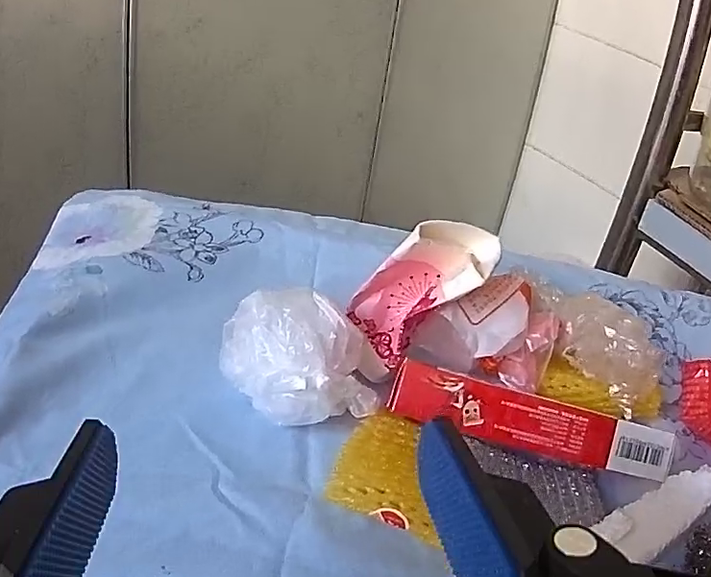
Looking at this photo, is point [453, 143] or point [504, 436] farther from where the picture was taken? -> My answer is point [453, 143].
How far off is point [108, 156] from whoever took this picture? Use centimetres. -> 70.1cm.
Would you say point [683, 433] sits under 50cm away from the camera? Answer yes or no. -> yes
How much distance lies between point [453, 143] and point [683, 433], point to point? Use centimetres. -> I get 81.3cm.
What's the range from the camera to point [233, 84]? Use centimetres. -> The depth is 74.8cm.
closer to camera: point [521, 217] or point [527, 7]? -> I'd say point [527, 7].
